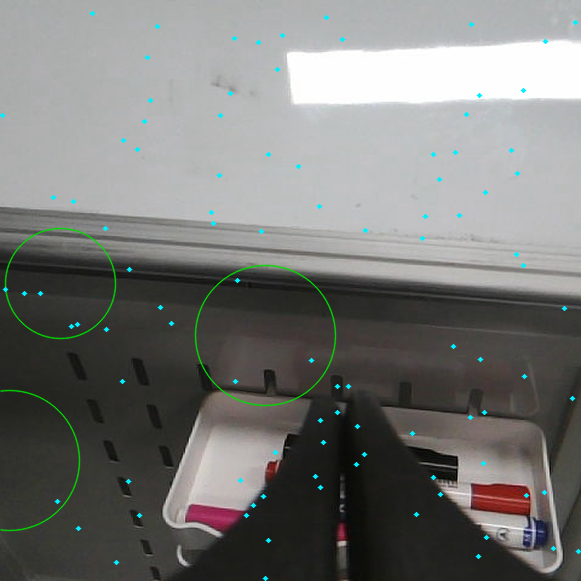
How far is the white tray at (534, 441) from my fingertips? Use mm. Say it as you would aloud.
Two hundred sixty-six millimetres.

